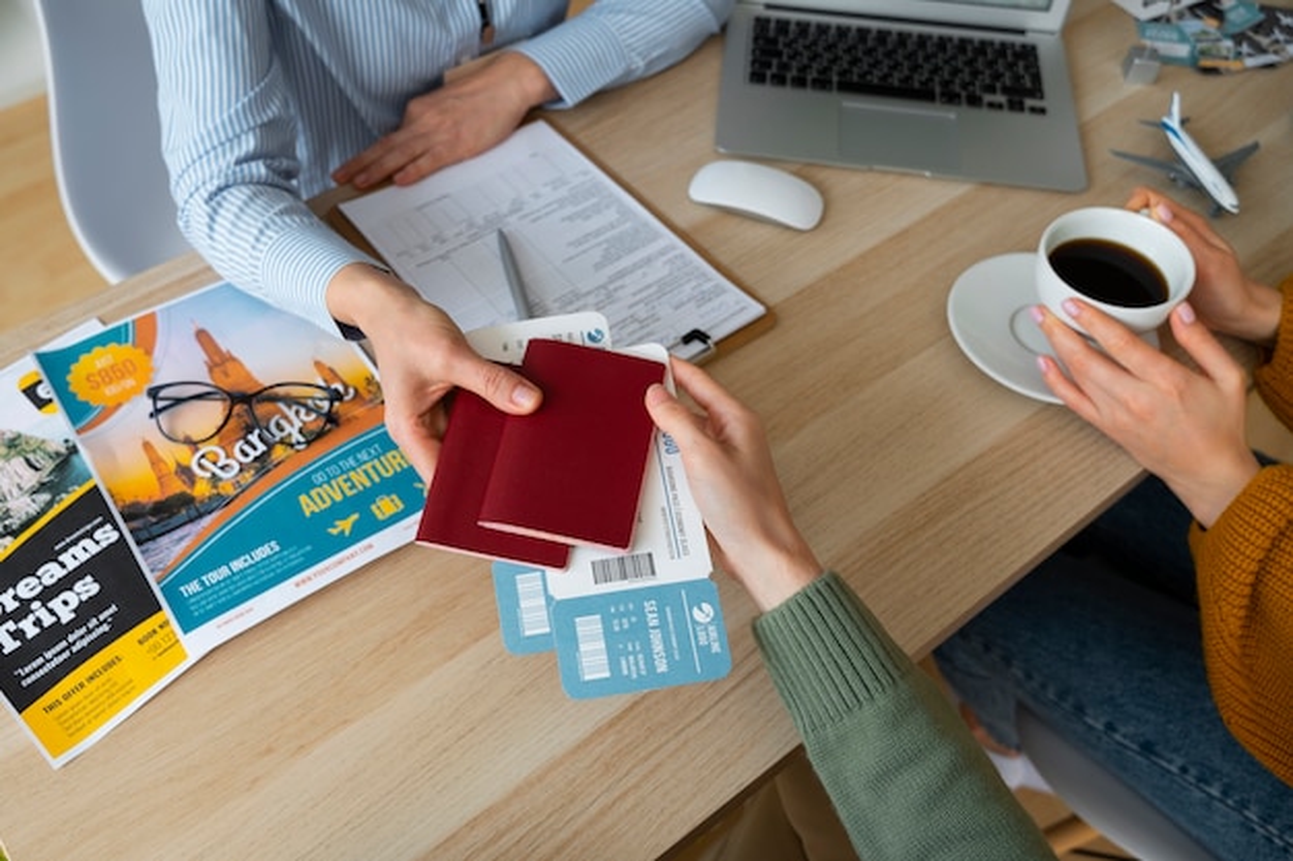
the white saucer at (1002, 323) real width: 0.133 m
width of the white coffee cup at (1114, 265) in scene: 0.102 m
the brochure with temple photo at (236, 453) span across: 0.217 m
